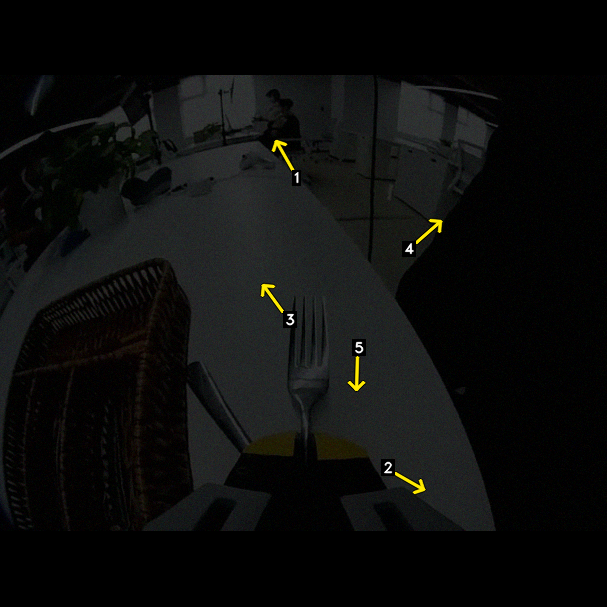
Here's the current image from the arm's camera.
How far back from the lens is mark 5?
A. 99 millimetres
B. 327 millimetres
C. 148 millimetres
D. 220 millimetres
C.
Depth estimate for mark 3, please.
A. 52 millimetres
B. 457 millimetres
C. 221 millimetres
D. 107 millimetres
C.
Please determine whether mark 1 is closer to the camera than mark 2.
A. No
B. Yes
A.
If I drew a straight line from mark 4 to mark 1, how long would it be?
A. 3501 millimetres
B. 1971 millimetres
B.
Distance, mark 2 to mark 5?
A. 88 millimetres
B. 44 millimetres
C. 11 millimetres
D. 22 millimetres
A.
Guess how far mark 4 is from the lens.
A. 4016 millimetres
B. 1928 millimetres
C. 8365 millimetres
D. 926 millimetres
B.
